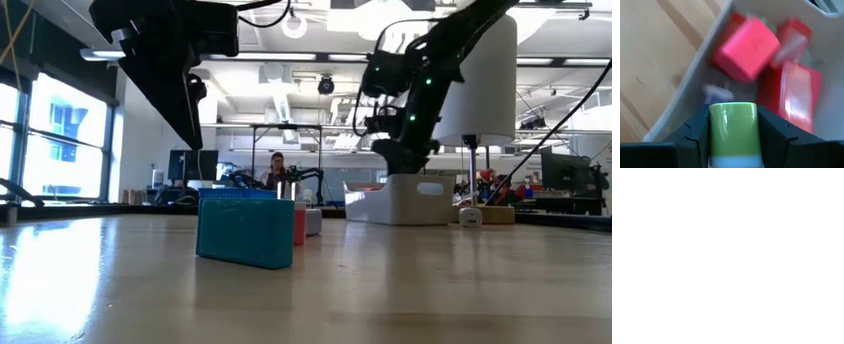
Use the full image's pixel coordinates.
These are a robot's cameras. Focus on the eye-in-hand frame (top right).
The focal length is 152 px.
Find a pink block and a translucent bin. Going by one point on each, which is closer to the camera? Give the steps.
Pink block: pixel (749, 48), depth ≈ 11.2 cm
Translucent bin: pixel (685, 98), depth ≈ 15.7 cm
Depths: 11.2 < 15.7
Closer: pink block
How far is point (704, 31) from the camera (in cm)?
17.1
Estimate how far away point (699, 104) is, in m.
0.159
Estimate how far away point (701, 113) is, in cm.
8.8
